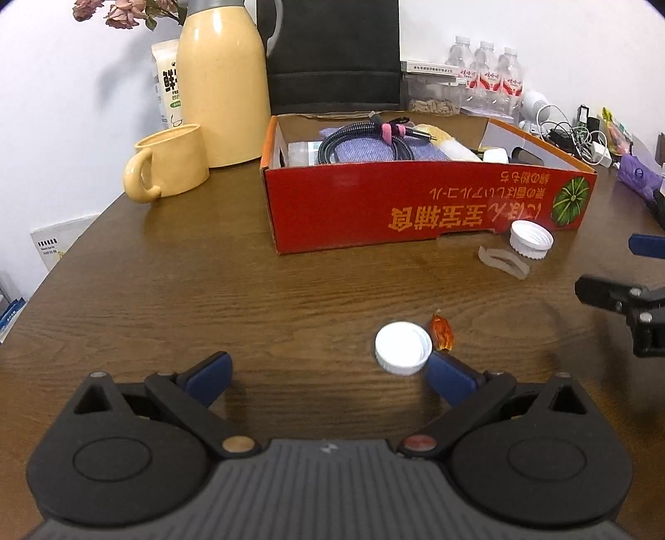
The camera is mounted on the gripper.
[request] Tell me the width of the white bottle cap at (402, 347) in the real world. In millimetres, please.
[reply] My estimate is 30 mm.
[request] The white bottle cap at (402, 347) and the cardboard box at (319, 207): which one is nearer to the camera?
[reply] The white bottle cap is the nearer one.
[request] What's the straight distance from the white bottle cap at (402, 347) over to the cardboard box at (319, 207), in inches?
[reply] It comes to 4.4 in.
